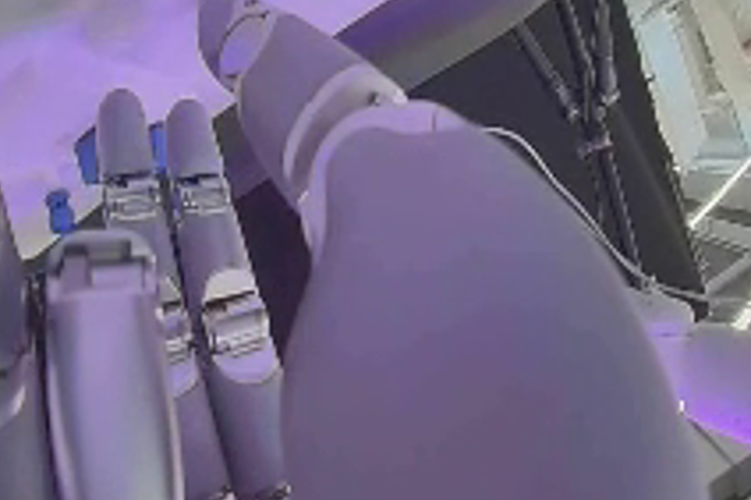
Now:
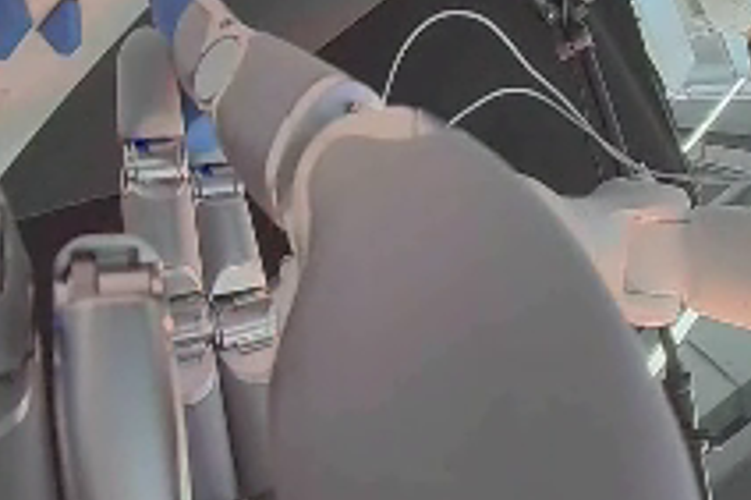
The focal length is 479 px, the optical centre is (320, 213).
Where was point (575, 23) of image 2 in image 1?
[595, 122]
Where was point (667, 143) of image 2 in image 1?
[677, 230]
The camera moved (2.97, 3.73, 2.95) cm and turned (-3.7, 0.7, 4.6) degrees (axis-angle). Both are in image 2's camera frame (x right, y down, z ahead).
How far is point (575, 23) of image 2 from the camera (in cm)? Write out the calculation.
Match in image 1: (595, 122)
Lens distortion: too large to triangulate
Depth: about 62.8 cm
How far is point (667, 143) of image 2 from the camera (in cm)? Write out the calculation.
Match in image 1: (677, 230)
Lens distortion: too large to triangulate
Depth: about 133.1 cm
